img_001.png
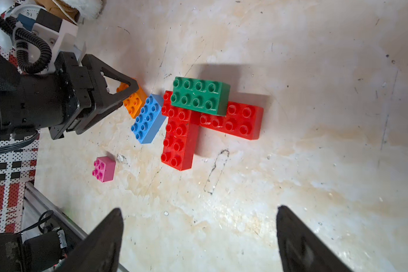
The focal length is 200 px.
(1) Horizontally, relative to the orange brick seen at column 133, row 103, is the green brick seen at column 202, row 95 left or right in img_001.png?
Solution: right
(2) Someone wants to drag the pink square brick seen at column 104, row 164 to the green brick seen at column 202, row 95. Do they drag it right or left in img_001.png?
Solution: right
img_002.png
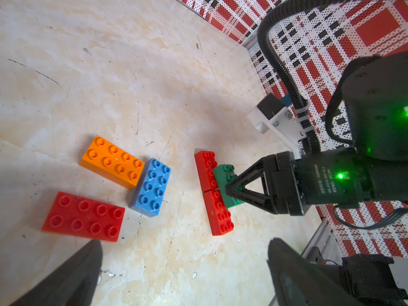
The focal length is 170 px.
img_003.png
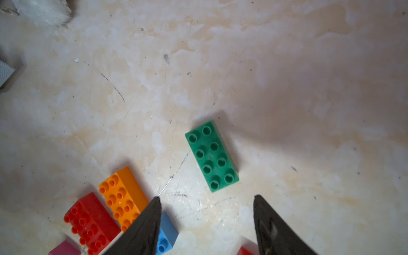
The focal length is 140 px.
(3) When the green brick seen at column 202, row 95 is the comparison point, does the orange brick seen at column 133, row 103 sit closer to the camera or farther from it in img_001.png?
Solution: farther
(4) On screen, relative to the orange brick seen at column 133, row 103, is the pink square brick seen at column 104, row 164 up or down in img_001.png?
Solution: down
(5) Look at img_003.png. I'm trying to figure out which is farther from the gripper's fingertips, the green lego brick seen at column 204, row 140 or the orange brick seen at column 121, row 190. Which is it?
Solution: orange brick
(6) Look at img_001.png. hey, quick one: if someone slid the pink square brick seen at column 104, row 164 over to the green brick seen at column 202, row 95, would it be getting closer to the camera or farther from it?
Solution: closer
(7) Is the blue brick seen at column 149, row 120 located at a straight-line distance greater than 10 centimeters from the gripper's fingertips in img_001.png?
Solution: yes
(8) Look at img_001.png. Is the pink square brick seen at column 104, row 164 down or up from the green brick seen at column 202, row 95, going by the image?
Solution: down
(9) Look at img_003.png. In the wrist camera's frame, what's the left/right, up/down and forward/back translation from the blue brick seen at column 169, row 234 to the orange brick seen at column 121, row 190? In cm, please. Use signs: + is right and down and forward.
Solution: [-5.5, -4.8, -0.1]
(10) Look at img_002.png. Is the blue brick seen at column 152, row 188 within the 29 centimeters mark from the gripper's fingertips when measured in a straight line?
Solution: yes
